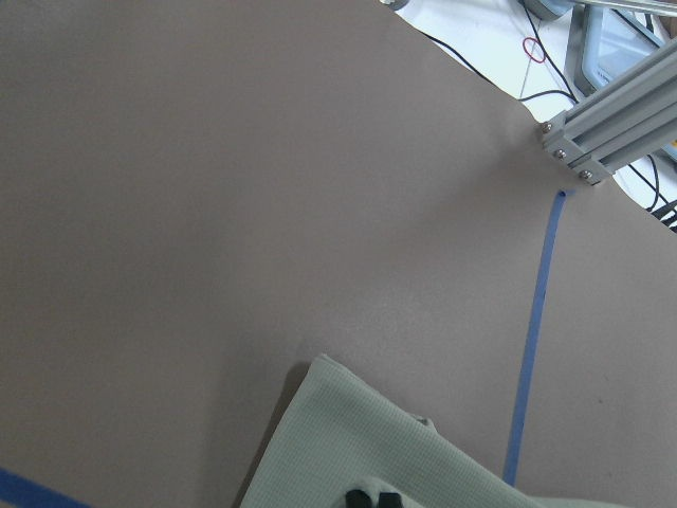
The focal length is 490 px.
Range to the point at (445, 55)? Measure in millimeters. About 412 mm from the camera.
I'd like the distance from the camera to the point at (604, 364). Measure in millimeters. Roughly 376 mm from the viewpoint.
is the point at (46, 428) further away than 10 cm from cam Yes
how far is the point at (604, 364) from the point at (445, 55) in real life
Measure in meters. The distance is about 0.278 m.
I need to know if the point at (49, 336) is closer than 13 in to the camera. Yes
